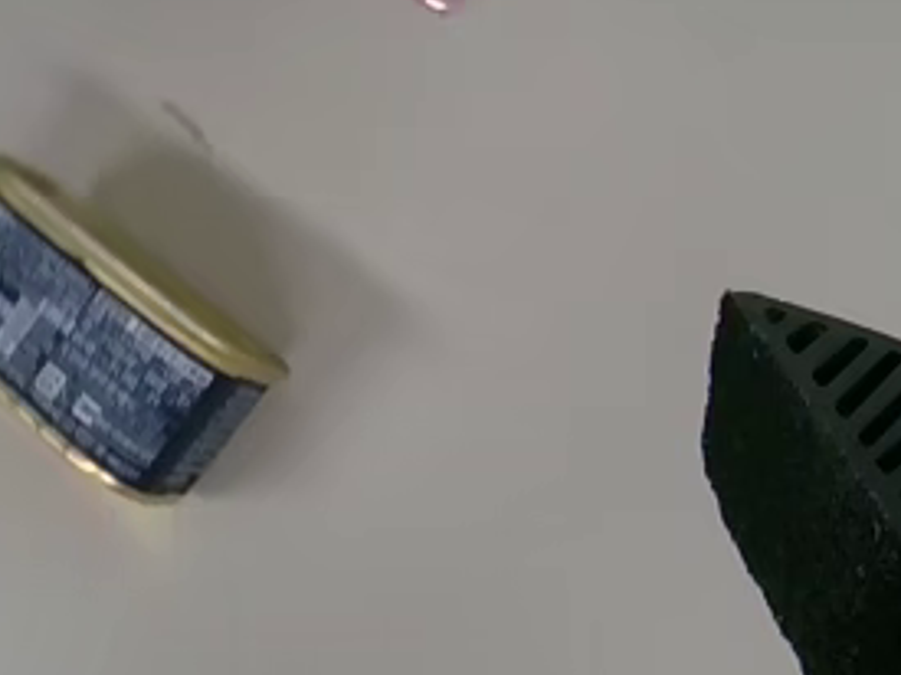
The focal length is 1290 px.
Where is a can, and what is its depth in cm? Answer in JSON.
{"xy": [44, 303], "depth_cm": 34.3}
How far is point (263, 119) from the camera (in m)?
0.400
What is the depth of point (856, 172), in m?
0.356
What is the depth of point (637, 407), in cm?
35.9
